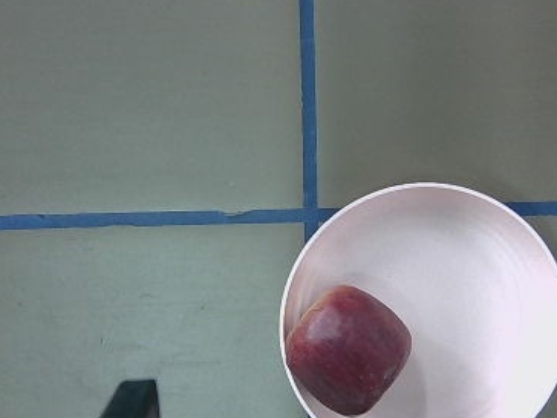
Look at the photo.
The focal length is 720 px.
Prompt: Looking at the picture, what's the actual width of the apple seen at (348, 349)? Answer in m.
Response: Approximately 0.070 meters

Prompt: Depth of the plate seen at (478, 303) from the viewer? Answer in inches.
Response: Approximately 19.9 inches

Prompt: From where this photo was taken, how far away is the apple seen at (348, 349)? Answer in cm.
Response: Approximately 43.3 centimeters

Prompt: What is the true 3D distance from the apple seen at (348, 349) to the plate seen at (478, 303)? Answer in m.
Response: Approximately 0.121 meters

